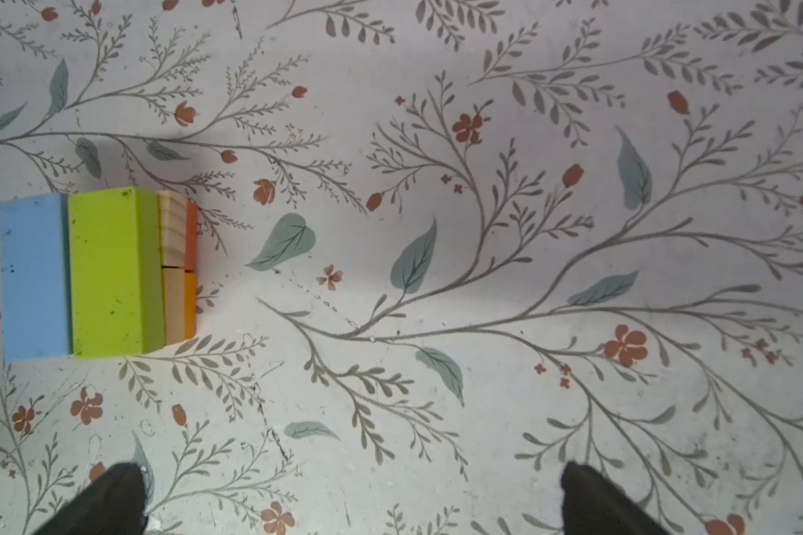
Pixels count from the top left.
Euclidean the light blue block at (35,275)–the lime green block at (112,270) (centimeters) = 3.4
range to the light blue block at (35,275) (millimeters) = 171
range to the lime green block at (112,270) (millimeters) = 166
